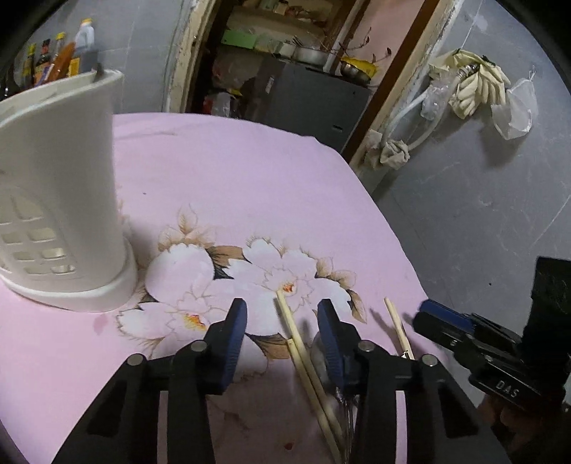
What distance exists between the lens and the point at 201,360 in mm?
71

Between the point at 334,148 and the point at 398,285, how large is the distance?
1109mm

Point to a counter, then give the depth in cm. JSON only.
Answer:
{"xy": [232, 186], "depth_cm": 21.8}

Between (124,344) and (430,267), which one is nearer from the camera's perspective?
(124,344)

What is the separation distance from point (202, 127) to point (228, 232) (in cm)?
19.6

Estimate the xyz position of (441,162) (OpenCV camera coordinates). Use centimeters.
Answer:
(53.5, -29.0, 55.1)

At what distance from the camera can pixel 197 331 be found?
0.391 ft

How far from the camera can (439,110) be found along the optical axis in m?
0.449

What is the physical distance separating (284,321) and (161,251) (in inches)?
4.02

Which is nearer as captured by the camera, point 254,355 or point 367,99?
point 254,355

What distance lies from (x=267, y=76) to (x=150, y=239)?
116.2 cm

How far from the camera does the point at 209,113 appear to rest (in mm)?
1231

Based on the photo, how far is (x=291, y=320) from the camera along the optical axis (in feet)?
0.459

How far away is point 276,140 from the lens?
32.4cm

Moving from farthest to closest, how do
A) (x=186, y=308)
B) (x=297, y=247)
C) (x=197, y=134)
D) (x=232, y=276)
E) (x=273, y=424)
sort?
(x=197, y=134) → (x=297, y=247) → (x=232, y=276) → (x=186, y=308) → (x=273, y=424)

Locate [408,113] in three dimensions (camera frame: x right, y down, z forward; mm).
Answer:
(427, -458, 549)

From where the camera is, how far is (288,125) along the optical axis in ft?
3.139

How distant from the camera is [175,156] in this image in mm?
209
